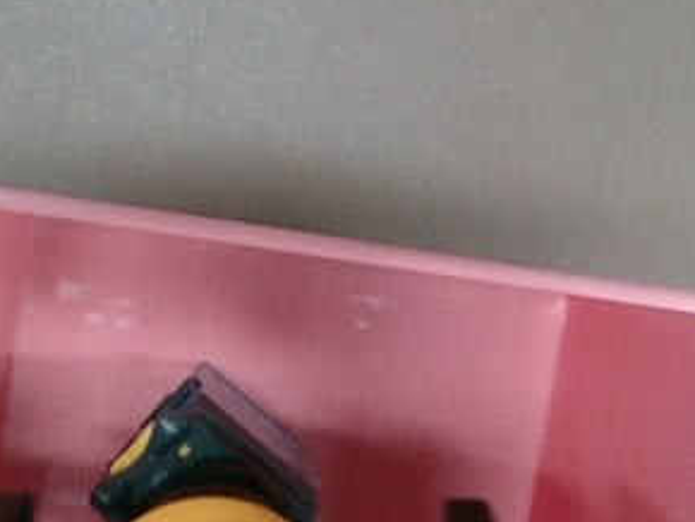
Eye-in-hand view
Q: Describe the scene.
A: A pink container sits against a plain grey surface. Inside it is a dark object with yellow parts, cut off by the bottom of the photo. Small dark shapes also show at the bottom edge.
Q: Along the viewing direction, how far away is the pink bin at (x=653, y=441), in inches?
A: 7.4 inches
Q: How far do you reckon the pink bin at (x=653, y=441) is from the spot at pixel (x=68, y=123), in inches?
A: 5.5 inches
Q: please estimate depth for the spot at pixel (x=295, y=132)
In inches, please.
A: 8.3 inches
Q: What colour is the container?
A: The container is pink.
Q: Say the depth of the spot at pixel (x=22, y=456). In inches, please.
A: 8.4 inches
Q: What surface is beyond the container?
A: It is a plain grey surface with a slightly speckled look.
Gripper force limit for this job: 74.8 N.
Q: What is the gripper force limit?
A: 74.8 N
